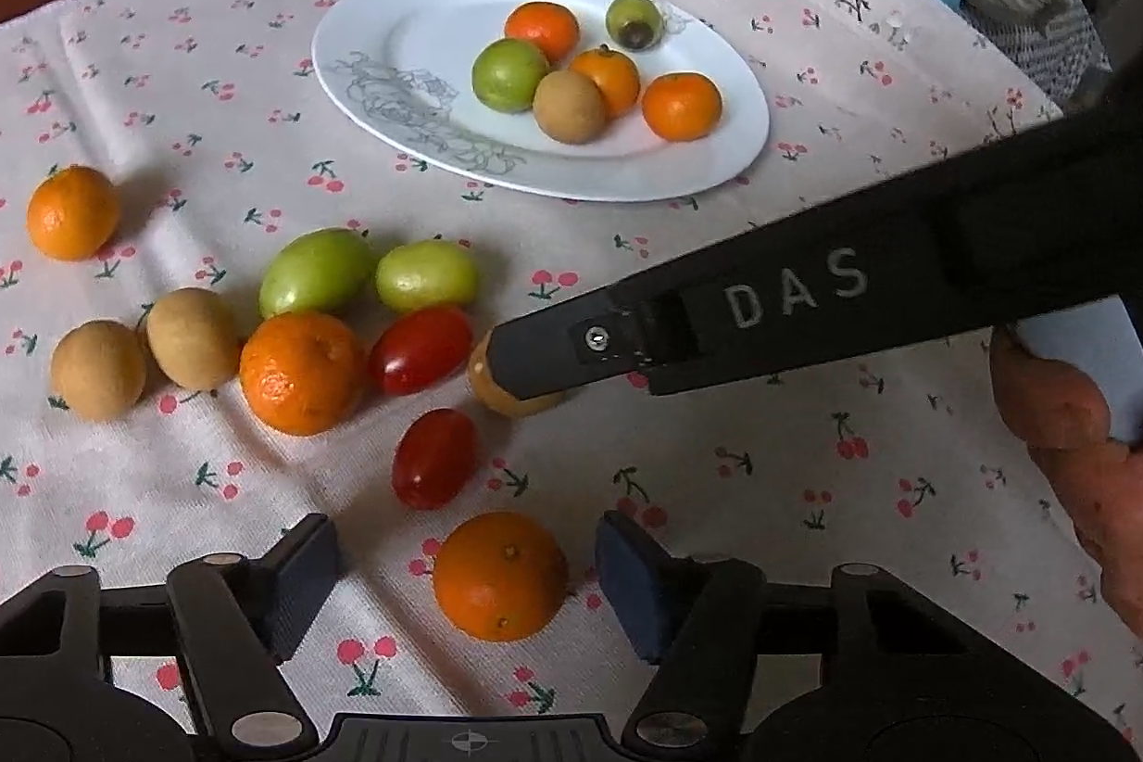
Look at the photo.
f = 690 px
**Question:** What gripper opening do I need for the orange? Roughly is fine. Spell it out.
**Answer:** Thirty millimetres

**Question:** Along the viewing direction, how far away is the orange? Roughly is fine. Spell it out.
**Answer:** One hundred forty-three millimetres

